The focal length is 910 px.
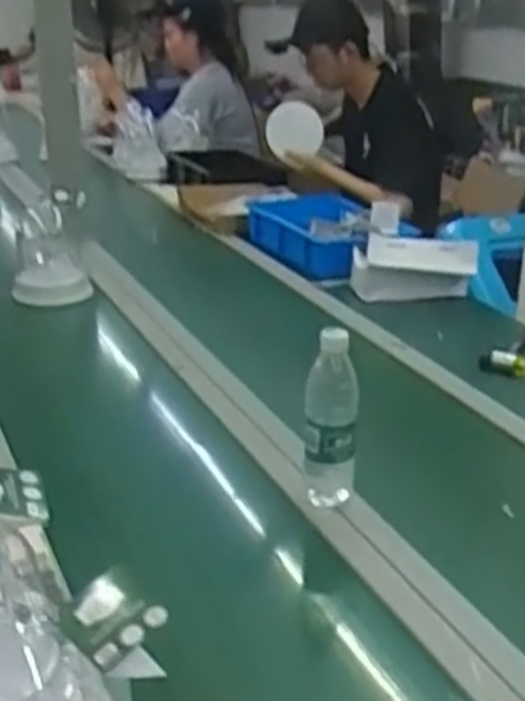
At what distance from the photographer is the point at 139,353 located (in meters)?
1.875

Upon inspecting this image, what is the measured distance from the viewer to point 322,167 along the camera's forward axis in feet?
8.898

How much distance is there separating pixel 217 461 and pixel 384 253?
1.822 ft

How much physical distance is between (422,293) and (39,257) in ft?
2.866

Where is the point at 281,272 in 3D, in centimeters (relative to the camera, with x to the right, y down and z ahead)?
(4.5, -17.9, 211.9)

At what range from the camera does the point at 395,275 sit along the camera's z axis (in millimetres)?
1860

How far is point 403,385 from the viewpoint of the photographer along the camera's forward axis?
143.3cm

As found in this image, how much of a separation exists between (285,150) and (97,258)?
87.6 centimetres

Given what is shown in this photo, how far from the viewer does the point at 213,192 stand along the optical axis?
257.9cm

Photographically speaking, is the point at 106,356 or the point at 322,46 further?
the point at 322,46

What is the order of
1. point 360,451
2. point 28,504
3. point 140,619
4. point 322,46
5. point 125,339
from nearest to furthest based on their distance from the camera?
1. point 140,619
2. point 28,504
3. point 360,451
4. point 125,339
5. point 322,46

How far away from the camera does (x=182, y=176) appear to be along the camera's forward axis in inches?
112.62

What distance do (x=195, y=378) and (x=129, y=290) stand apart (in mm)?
415

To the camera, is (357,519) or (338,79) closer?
(357,519)

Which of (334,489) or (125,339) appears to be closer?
(334,489)

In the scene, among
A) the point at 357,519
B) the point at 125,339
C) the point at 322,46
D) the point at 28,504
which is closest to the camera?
the point at 28,504

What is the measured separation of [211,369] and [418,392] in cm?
38.1

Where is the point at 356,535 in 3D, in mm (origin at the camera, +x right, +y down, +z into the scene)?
(118, 232, 1121)

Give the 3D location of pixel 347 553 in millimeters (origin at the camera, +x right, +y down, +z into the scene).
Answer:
(109, 258, 1134)

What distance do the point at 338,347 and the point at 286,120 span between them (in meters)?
1.611

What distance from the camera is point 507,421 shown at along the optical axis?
1.349 m

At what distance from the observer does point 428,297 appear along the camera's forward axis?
1911 millimetres

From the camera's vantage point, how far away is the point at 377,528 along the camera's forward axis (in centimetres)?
109.9
